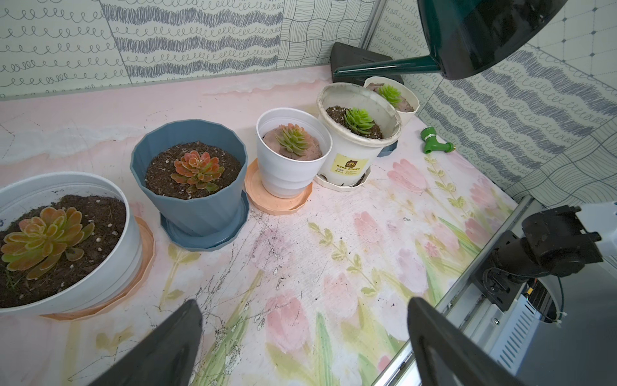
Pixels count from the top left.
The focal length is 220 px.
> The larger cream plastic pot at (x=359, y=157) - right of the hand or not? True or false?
True.
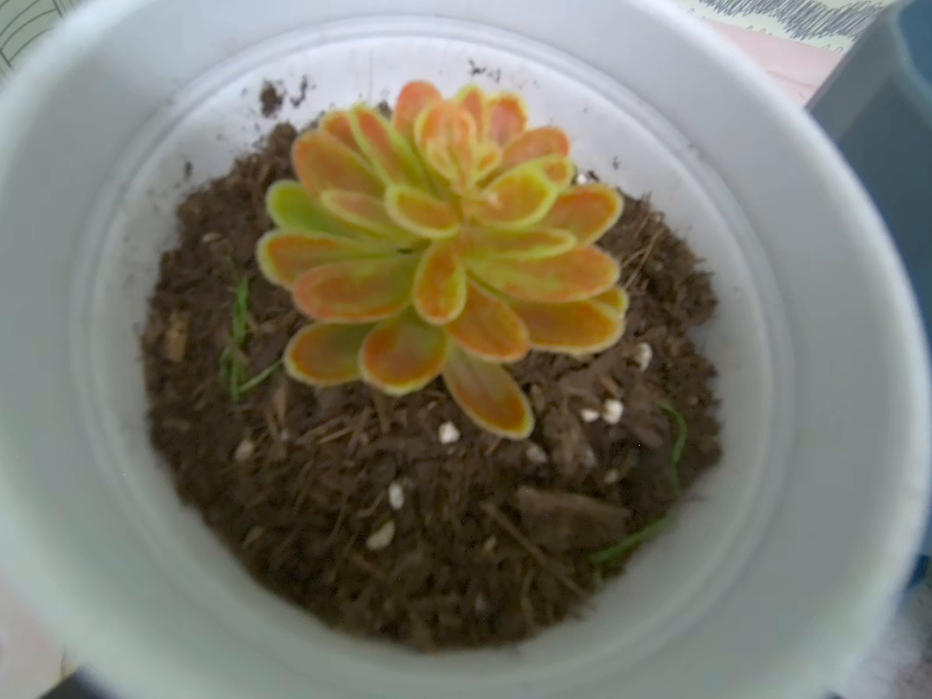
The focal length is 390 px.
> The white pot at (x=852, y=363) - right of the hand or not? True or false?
True.
